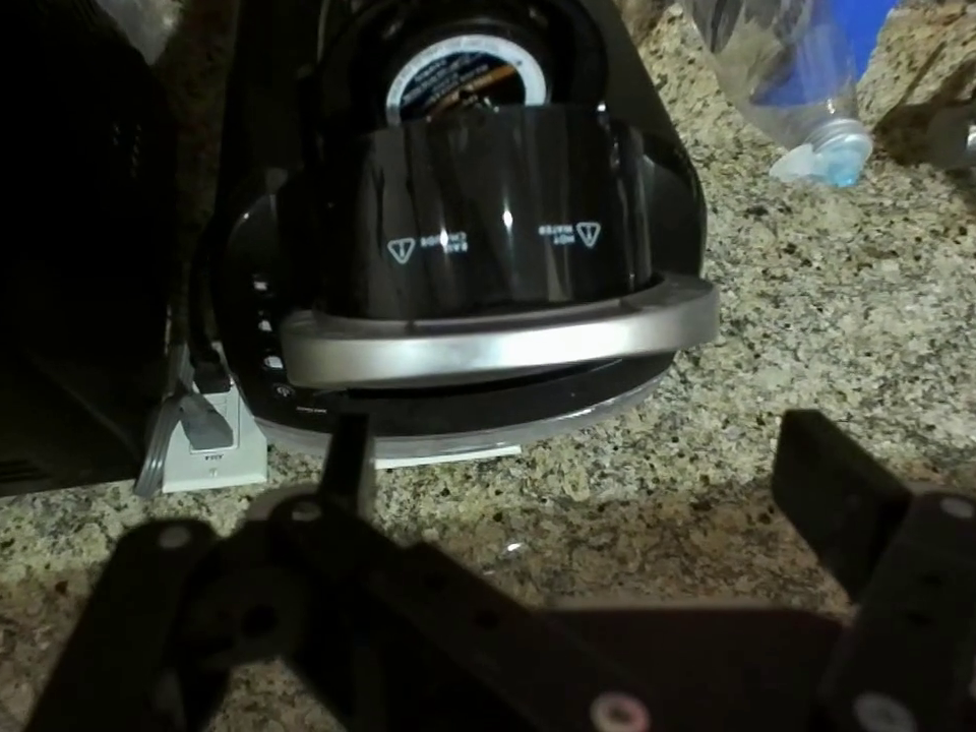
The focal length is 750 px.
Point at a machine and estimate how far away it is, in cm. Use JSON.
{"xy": [450, 291], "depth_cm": 19.6}
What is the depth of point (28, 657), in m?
0.450
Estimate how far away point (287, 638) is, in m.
0.116
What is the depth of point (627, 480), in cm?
51.0
